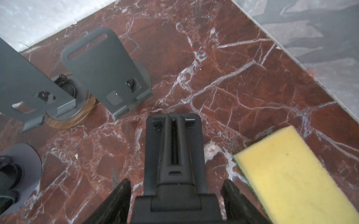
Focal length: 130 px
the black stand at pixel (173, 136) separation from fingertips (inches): 1.7
